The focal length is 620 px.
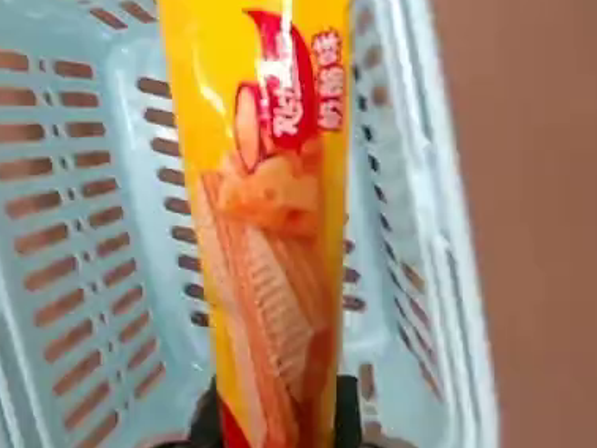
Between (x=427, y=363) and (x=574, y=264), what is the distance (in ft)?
0.584

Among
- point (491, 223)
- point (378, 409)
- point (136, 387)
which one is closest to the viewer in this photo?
point (378, 409)

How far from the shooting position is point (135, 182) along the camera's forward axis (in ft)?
1.456

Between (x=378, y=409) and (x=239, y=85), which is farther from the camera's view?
(x=378, y=409)

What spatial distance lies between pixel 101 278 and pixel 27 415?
10.4cm

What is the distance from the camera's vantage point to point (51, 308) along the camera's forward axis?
1.084 ft

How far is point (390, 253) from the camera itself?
392 mm

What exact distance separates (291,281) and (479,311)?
0.188 metres

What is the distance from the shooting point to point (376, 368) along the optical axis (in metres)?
0.421

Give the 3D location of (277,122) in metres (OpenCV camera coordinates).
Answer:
(-0.003, -0.016, 0.095)

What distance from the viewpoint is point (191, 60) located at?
0.092 meters

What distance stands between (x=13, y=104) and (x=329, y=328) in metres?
0.281

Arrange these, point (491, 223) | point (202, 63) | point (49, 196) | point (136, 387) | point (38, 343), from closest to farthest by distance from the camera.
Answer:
1. point (202, 63)
2. point (38, 343)
3. point (49, 196)
4. point (136, 387)
5. point (491, 223)

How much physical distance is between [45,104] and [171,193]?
0.118m

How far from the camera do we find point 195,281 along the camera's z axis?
459 mm

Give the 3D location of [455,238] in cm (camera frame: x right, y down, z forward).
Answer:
(6.8, 0.6, 26.4)

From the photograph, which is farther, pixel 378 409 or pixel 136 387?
pixel 136 387

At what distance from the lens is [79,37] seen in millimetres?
388

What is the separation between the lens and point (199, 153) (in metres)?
0.097

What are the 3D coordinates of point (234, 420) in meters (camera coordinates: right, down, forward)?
(-0.011, 0.035, 0.110)

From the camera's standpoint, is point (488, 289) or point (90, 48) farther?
point (488, 289)

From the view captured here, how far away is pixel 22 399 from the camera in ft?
0.979
